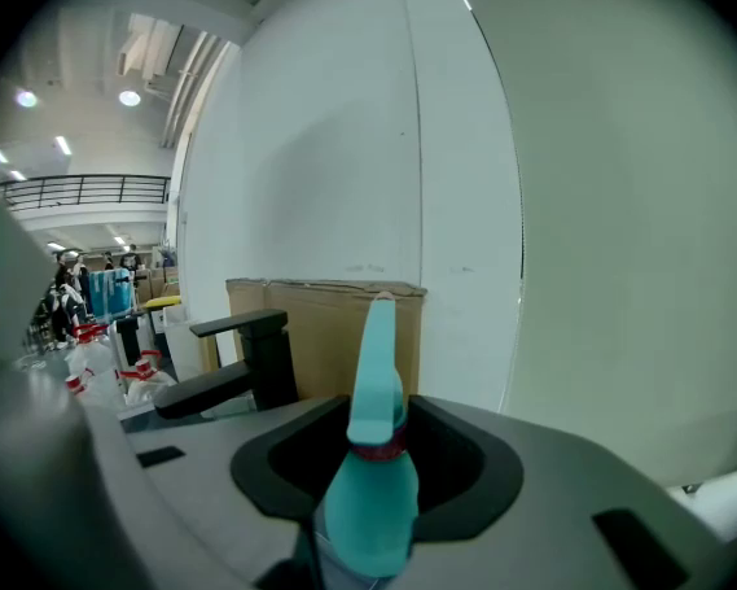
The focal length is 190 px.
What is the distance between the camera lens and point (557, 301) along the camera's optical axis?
0.13 meters

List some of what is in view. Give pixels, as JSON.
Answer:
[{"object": "bottle", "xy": [368, 497]}]

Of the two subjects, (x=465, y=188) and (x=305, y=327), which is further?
(x=305, y=327)

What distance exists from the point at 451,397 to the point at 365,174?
29.1cm

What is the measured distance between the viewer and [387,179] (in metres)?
0.22

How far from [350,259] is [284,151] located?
1.013 ft

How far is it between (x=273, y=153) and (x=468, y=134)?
0.41 m

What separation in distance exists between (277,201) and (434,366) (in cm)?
40.6

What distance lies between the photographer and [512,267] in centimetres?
14.2

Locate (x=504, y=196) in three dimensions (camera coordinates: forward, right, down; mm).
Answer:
(139, 117, -89)

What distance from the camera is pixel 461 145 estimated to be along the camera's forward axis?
0.507 feet

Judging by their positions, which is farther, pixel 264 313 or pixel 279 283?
pixel 279 283

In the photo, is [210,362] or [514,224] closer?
[514,224]

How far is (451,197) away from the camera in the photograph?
0.550 feet

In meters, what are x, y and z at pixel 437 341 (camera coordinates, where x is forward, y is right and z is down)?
(0.186, 0.069, 0.047)

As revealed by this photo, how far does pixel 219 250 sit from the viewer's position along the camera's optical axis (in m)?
0.61

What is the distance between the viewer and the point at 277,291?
33.9 cm

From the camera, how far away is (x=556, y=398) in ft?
0.42
